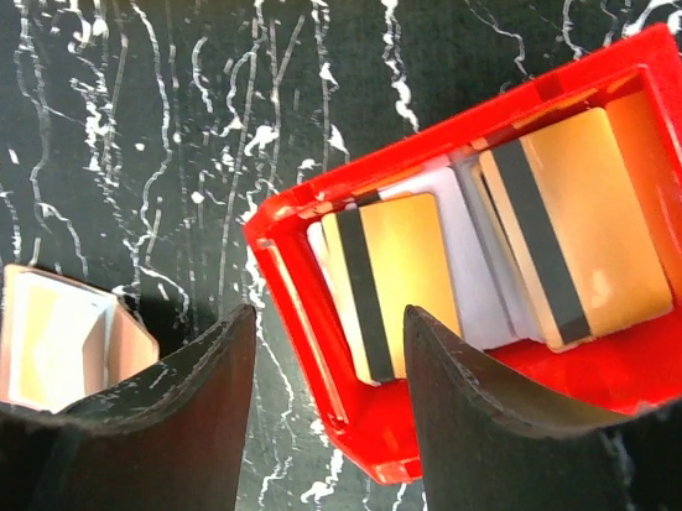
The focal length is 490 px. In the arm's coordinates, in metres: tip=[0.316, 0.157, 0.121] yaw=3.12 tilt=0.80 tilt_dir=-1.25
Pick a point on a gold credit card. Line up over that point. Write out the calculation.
Gold credit card: at (385, 245)
Going straight down, the gripper lands at: (390, 277)
Offset right in the image ≈ -0.002 m
Offset up in the image ≈ 0.015 m
Image right, in the arm's axes = (cos(yaw), sin(yaw)) = (cos(3.12), sin(3.12)) = (-1.000, 0.022)
Image up, in the arm's axes = (-sin(yaw), cos(yaw)) = (-0.022, -1.000)
Move = offset right × image right + offset up × image up = -0.002 × (-1.000, 0.022) + 0.015 × (-0.022, -1.000) = (0.002, -0.015) m
New position = tip + move = (0.316, 0.157) + (0.002, -0.015) = (0.318, 0.142) m
Length of the move = √(0.002² + (-0.015)²) = 0.015 m
Lined up to begin with (within 0.02 m)? 0.015 < 0.02, so yes
